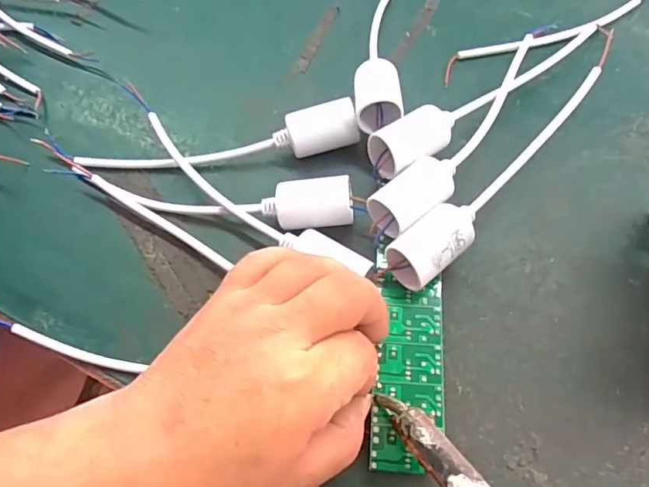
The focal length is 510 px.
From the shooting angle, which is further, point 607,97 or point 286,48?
point 286,48

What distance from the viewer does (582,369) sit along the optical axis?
271 mm

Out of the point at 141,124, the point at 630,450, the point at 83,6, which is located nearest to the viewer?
the point at 630,450

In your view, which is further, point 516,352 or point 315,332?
point 516,352

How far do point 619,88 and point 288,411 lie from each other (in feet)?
1.038

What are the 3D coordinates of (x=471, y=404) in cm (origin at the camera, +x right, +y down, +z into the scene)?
(7.7, 8.5, 26.7)

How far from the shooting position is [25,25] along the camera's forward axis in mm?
387

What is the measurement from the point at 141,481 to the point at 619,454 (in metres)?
0.224

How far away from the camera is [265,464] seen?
0.191m

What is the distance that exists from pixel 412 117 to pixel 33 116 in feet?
0.852

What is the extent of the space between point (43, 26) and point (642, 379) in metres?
0.465

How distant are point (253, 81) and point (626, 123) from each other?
10.12 inches

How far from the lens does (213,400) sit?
19.3 cm

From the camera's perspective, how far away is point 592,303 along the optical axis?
28.7 centimetres

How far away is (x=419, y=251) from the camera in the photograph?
0.851 ft

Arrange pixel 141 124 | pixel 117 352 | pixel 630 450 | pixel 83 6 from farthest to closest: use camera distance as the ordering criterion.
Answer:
1. pixel 83 6
2. pixel 141 124
3. pixel 117 352
4. pixel 630 450

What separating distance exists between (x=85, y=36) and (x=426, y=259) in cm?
31.2

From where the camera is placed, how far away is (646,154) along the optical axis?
0.324 metres

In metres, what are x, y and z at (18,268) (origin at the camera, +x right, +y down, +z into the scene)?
(-0.185, 0.015, 0.314)

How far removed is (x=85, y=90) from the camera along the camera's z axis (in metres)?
0.365

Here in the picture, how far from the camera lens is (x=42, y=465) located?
0.631ft

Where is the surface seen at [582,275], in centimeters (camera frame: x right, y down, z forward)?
(15.0, 1.9, 29.4)

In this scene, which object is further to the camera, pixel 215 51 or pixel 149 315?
pixel 215 51
